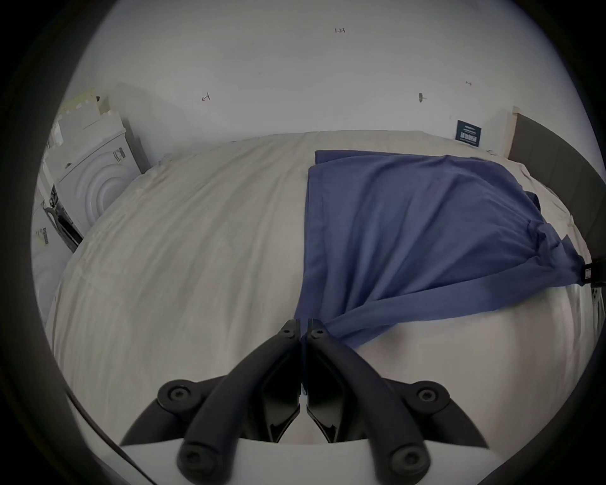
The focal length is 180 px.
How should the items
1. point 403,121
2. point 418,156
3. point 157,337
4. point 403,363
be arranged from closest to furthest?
point 403,363 < point 157,337 < point 418,156 < point 403,121

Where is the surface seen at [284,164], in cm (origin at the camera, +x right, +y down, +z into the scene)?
(-4.2, -17.1, 36.5)

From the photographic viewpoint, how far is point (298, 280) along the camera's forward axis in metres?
0.166

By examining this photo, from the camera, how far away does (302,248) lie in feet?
0.631

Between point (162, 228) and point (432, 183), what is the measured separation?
1.538 feet

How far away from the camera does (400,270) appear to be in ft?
0.497

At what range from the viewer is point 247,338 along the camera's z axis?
131mm

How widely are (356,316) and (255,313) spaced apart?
8.6 cm

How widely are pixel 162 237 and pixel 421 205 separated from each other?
1.298ft

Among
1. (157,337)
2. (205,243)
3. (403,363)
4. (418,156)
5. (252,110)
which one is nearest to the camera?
(403,363)

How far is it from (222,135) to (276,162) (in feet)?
1.997

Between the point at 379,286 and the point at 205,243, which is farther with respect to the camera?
the point at 205,243

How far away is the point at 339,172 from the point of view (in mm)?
278

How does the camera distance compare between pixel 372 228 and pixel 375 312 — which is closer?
pixel 375 312

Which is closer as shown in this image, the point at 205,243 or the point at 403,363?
the point at 403,363

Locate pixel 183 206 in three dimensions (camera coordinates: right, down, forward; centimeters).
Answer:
(-23.9, -7.2, 29.9)

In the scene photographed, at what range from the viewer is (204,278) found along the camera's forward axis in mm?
177

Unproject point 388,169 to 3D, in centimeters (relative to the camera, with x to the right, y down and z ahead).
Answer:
(14.6, -12.7, 27.1)

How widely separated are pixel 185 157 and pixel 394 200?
85.0cm

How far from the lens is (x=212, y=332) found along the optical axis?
0.135 metres

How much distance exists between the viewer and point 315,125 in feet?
2.209

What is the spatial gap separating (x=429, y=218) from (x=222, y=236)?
263 millimetres

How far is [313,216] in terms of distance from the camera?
0.711ft
